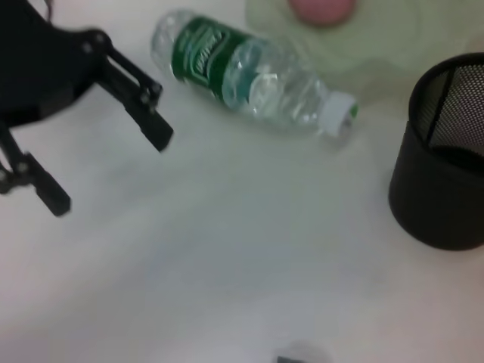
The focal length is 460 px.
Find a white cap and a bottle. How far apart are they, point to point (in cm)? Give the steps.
White cap: at (340, 109), depth ≈ 32.9 cm
Bottle: at (259, 79), depth ≈ 34.8 cm
Offset in the image plane ≈ 6.3 cm
Depth offset = 34.8 - 32.9 = 1.9 cm
Straight-line distance = √(offset in the image plane² + depth offset²) = √(6.3² + 1.9²) = 6.6 cm
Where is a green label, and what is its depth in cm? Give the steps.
Pixel: (206, 45)
Opposite edges: (196, 83), (221, 24)
Size in the image = √((221 - 196)² + (83 - 24)²) = 64 px
Physical size ≈ 5.1 cm
Distance = focal length × physical size / size in the image = 460 × 5.1 / 64 = 36.7 cm
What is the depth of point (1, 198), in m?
0.39
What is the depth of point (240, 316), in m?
0.31
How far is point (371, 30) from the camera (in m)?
0.42
